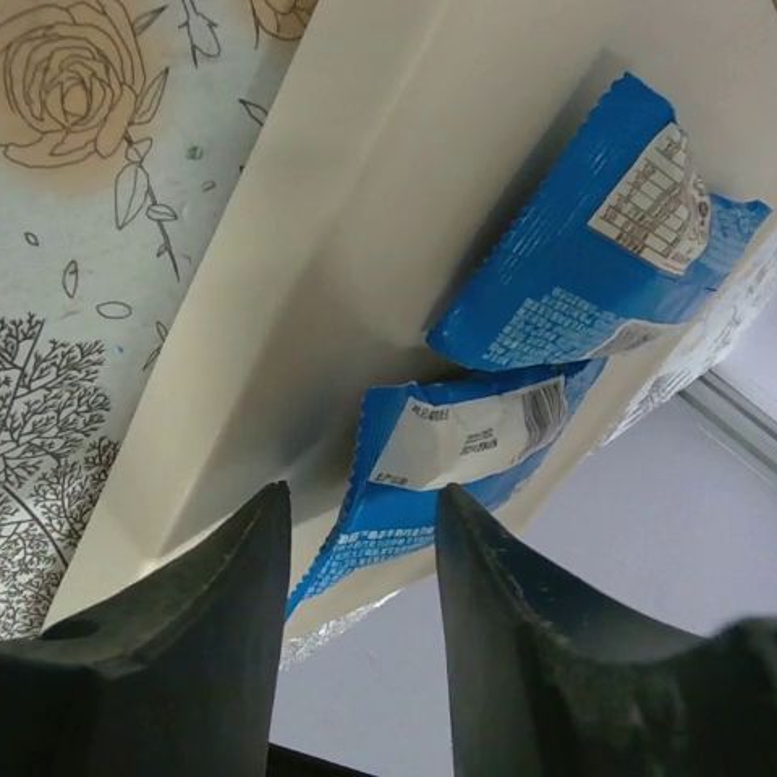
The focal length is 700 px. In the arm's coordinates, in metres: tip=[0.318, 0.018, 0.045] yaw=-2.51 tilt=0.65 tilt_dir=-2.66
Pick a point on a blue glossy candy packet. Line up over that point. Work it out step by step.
Blue glossy candy packet: at (620, 250)
Going straight down, the gripper lands at: (359, 482)
Gap right in the picture: about 0.068 m
Gap up in the picture: about 0.029 m
Picture right, in the arm's axes = (cos(yaw), sin(yaw)) = (cos(-2.51), sin(-2.51)) = (-0.807, -0.590)
Picture up, in the arm's axes = (-sin(yaw), cos(yaw)) = (0.590, -0.807)
Move = gap right * picture right + gap up * picture up = 0.068 * (-0.807, -0.590) + 0.029 * (0.590, -0.807) = (-0.038, -0.064) m
New position = tip + move = (0.318, 0.018) + (-0.038, -0.064) = (0.280, -0.046) m
Distance to move = sqrt((-0.038)^2 + (-0.064)^2) = 0.074 m
Lined up already (within 0.02 m)? 0.074 >= 0.02, so no
